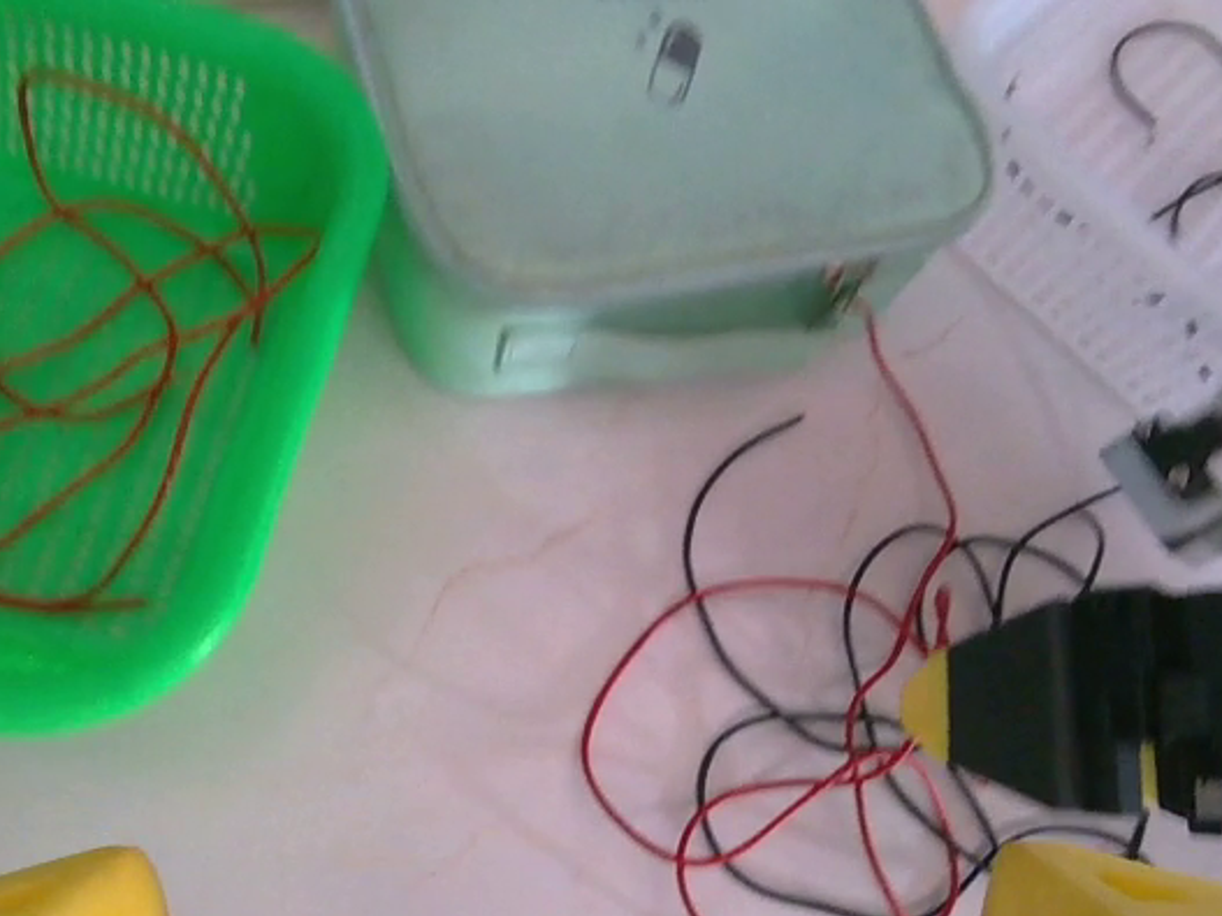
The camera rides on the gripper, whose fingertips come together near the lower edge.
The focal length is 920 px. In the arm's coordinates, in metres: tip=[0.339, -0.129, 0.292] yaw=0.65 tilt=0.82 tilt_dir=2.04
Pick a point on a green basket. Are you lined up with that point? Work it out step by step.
Green basket: pixel (8, 427)
Going straight down, the gripper lands at: (443, 895)
Gap right in the image: about -0.182 m
Gap up in the image: about 0.179 m
Image right, in the arm's axes = (cos(yaw), sin(yaw)) = (cos(0.65), sin(0.65)) = (0.796, 0.605)
Image up, in the arm's axes = (-sin(yaw), cos(yaw)) = (-0.605, 0.796)
Move = gap right * image right + gap up * image up = -0.182 * (0.796, 0.605) + 0.179 * (-0.605, 0.796) = (-0.253, 0.032) m
Target = tip + move = (0.339, -0.129) + (-0.253, 0.032) = (0.086, -0.097) m
Length of the move = sqrt((-0.253)^2 + 0.032^2) = 0.255 m
Lined up (within 0.02 m)? 0.255 >= 0.02, so no
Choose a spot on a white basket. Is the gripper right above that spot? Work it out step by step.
White basket: pixel (1167, 318)
Going straight down, the gripper lands at: (443, 895)
Gap right in the image: about 0.306 m
Gap up in the image: about 0.232 m
Image right, in the arm's axes = (cos(yaw), sin(yaw)) = (cos(0.65), sin(0.65)) = (0.796, 0.605)
Image up, in the arm's axes = (-sin(yaw), cos(yaw)) = (-0.605, 0.796)
Move = gap right * image right + gap up * image up = 0.306 * (0.796, 0.605) + 0.232 * (-0.605, 0.796) = (0.103, 0.370) m
Target = tip + move = (0.339, -0.129) + (0.103, 0.370) = (0.442, 0.241) m
Length of the move = sqrt(0.103^2 + 0.370^2) = 0.384 m
Lined up (within 0.02 m)? 0.384 >= 0.02, so no
